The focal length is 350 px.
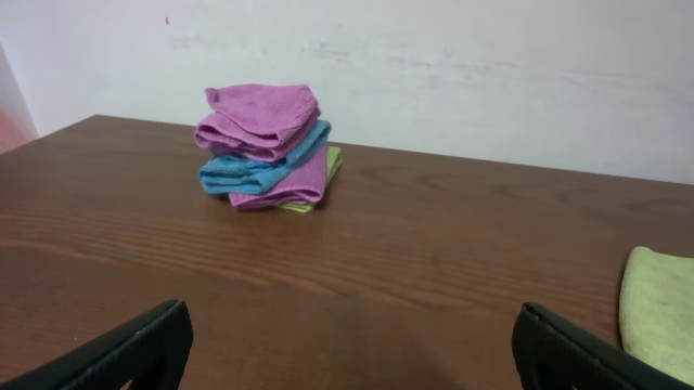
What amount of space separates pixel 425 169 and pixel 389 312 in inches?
11.95

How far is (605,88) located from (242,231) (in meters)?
0.59

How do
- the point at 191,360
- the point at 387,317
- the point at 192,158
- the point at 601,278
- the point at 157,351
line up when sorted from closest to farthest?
the point at 157,351, the point at 191,360, the point at 387,317, the point at 601,278, the point at 192,158

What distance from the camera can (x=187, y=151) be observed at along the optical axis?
566 millimetres

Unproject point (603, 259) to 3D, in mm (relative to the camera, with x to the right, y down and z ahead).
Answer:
(288, 72, 395)

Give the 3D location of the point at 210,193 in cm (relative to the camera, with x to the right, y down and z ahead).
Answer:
(-16.9, -0.3, 42.9)

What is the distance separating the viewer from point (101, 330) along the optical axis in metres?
0.28

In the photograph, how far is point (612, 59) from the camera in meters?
0.53

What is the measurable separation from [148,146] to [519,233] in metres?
0.57

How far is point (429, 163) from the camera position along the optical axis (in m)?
0.58

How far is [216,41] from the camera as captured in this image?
2.014 ft

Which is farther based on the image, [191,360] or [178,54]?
[178,54]

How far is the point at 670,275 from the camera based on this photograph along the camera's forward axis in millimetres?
369

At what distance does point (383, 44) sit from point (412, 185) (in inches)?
9.58

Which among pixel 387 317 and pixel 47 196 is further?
pixel 47 196

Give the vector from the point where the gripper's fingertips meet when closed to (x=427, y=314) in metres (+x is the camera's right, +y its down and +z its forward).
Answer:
(0.071, 0.072, 0.216)

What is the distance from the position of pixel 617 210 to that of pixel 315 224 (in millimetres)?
425

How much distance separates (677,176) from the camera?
0.60 m

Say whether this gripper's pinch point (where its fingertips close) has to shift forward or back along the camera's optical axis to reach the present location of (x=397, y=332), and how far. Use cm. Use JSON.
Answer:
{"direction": "forward", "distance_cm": 20.0}

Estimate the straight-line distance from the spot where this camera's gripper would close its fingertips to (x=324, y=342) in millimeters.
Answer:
205

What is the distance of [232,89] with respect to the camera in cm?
45.7

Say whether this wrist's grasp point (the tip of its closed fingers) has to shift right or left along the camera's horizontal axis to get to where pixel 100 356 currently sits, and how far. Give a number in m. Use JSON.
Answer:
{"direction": "left", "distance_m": 0.044}

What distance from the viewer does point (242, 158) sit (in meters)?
0.40

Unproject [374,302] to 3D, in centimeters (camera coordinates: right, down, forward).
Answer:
(2.3, 9.7, 32.0)

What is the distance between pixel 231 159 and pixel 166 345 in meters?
0.34

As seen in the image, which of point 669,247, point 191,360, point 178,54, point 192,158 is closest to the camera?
point 191,360

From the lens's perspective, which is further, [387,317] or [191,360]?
[387,317]
